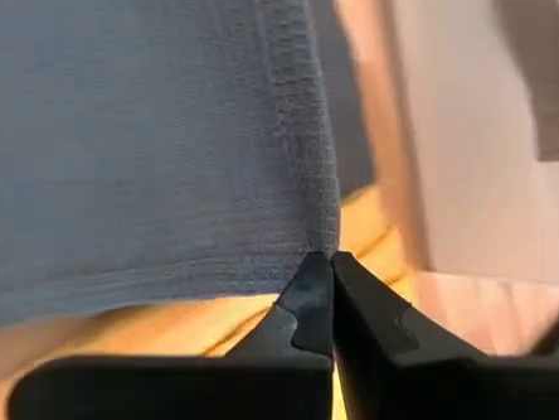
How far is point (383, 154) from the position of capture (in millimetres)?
272

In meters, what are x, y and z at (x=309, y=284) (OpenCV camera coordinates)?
(0.006, 0.015, 0.082)

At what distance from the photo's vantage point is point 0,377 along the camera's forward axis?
15.1cm

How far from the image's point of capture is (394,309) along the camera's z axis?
7.1 centimetres

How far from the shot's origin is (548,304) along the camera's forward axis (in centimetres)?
38.0

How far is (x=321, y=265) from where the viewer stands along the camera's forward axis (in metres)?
0.093

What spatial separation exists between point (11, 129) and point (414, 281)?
24.5 centimetres

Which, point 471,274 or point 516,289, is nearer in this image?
point 471,274

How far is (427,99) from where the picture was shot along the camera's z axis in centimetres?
27.0

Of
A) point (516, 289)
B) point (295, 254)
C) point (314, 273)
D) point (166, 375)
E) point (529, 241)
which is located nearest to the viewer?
point (166, 375)

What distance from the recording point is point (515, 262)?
24.5 centimetres

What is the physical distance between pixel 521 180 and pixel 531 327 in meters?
0.206

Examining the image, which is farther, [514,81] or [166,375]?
[514,81]

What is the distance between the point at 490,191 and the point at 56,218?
0.752 feet

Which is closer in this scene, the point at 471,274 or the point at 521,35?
the point at 521,35

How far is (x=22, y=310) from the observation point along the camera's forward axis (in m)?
0.131

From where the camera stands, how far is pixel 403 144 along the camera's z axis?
0.928ft

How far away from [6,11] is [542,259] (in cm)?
27.2

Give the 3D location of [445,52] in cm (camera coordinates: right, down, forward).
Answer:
(10.4, -9.9, 25.1)

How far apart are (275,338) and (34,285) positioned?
0.103 m

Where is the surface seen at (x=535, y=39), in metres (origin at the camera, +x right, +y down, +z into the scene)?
(0.132, -0.088, 0.204)

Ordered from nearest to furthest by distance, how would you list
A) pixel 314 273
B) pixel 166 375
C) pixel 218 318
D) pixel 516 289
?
pixel 166 375, pixel 314 273, pixel 218 318, pixel 516 289

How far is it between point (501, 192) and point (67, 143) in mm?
226
